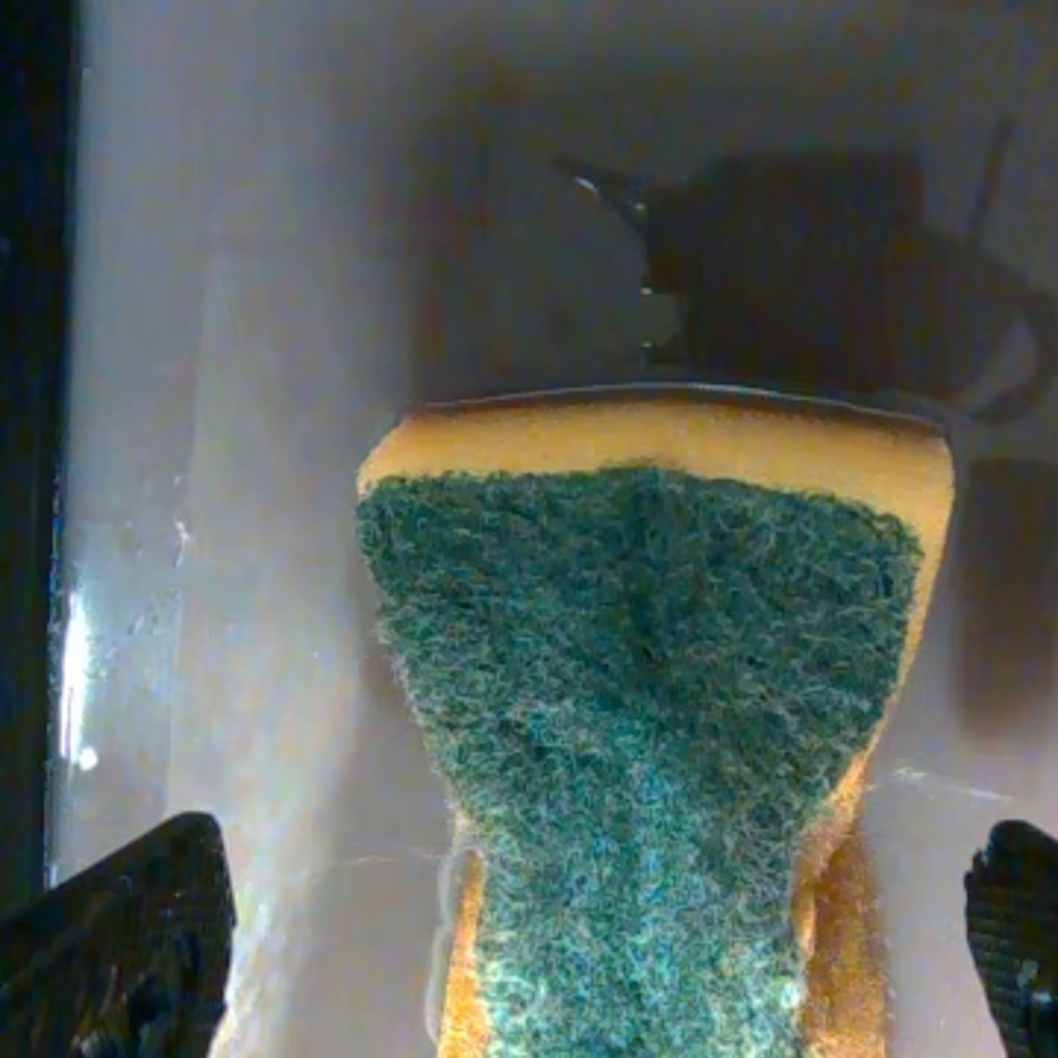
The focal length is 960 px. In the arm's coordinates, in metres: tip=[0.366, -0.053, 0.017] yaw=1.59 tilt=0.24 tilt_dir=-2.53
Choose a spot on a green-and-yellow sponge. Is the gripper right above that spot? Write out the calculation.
Green-and-yellow sponge: pixel (639, 736)
Spot straight below the gripper: (591, 867)
Error right in the image ≈ 0.005 m
Error up in the image ≈ 0.017 m
Image right, in the arm's axes = (cos(yaw), sin(yaw)) = (cos(1.59), sin(1.59)) = (-0.019, 1.000)
Image up, in the arm's axes = (-sin(yaw), cos(yaw)) = (-1.000, -0.019)
Move = error right × image right + error up × image up = 0.005 × (-0.019, 1.000) + 0.017 × (-1.000, -0.019) = (-0.017, 0.005) m
Target = tip + move = (0.366, -0.053) + (-0.017, 0.005) = (0.349, -0.048) m
Distance to move = √((-0.017)² + 0.005²) = 0.018 m
Lined up (within 0.02 m)? 0.018 < 0.02, so yes
